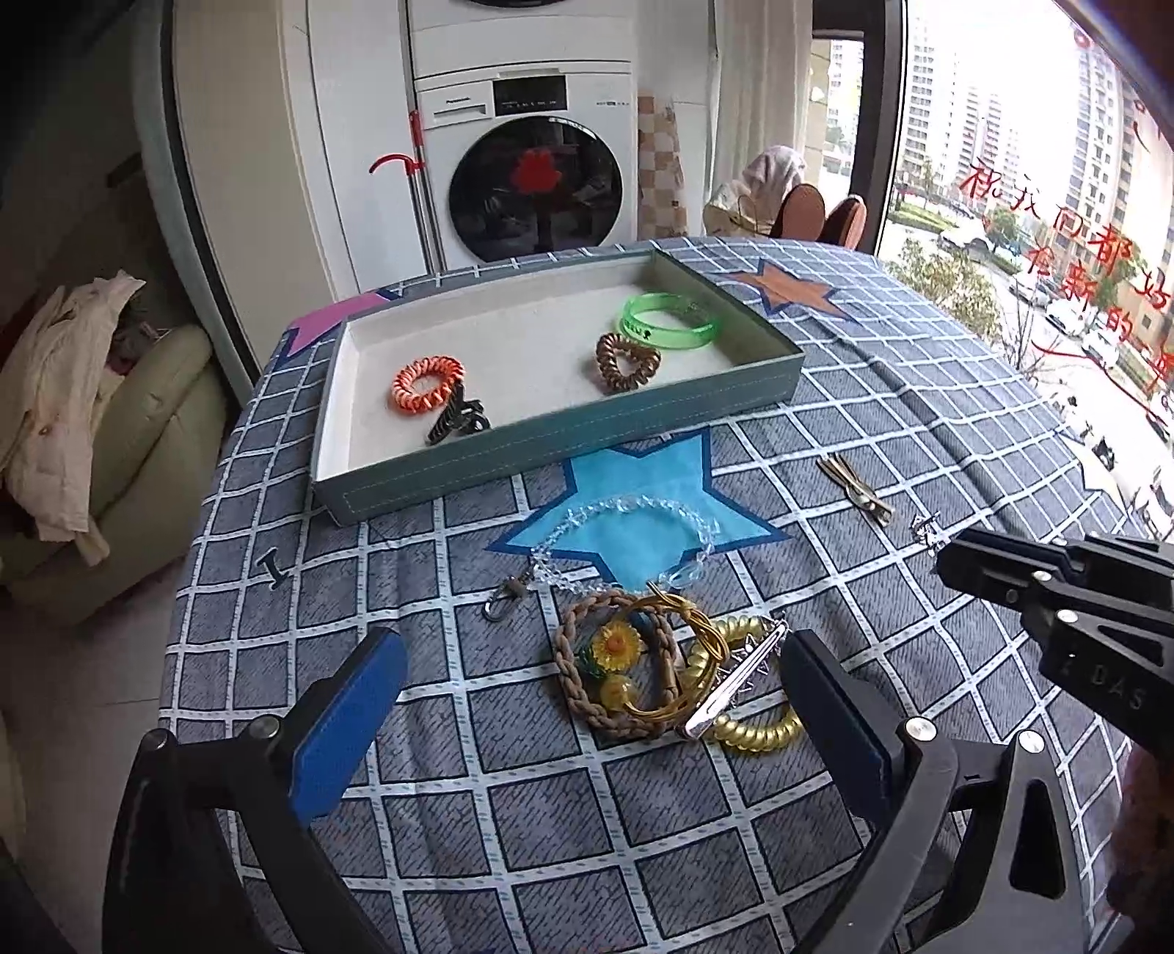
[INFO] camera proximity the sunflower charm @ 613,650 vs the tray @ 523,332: The sunflower charm.
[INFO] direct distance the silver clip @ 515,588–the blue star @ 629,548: 5 centimeters.
